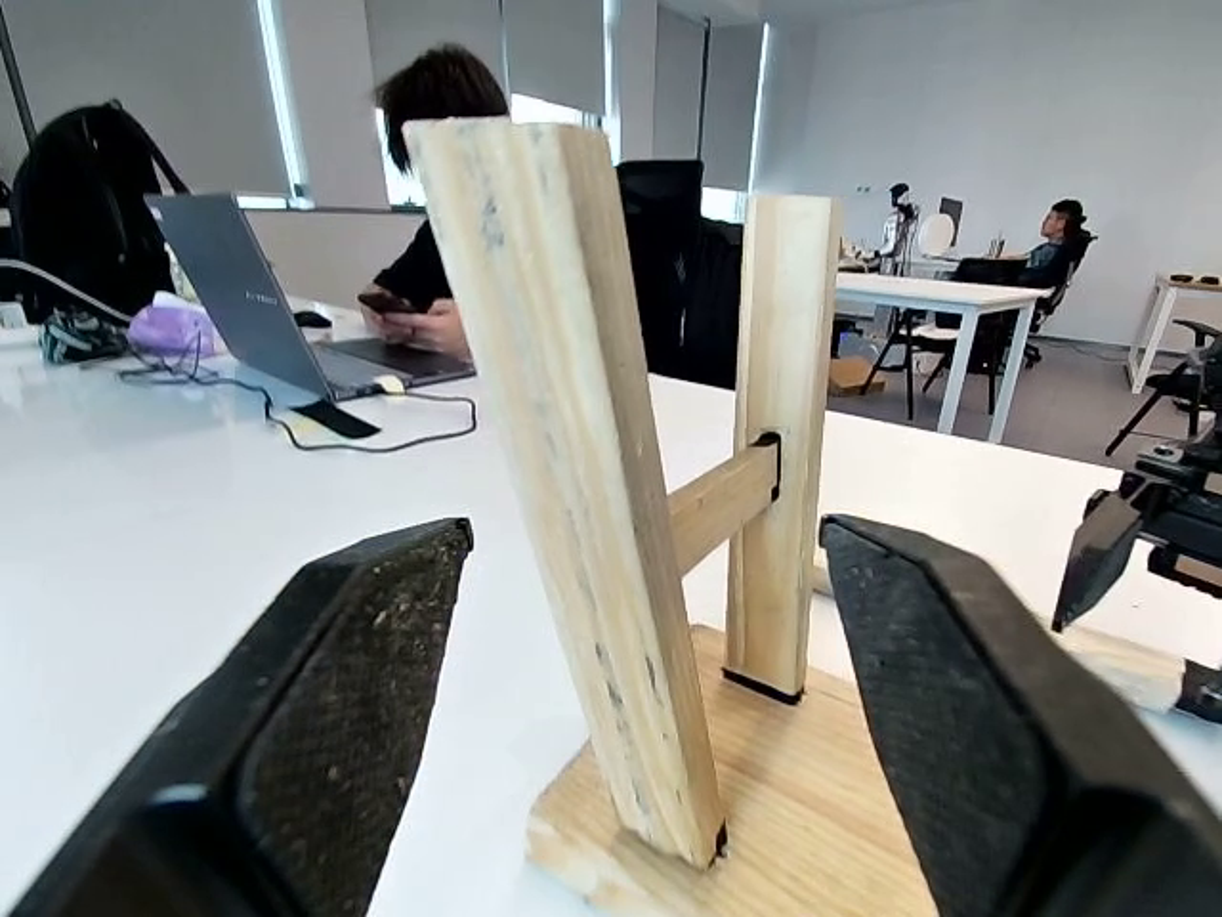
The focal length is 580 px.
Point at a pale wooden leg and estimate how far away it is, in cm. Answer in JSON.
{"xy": [791, 249], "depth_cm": 19.4}
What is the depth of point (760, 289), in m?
0.20
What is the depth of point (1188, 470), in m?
0.21
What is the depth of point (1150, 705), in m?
0.28
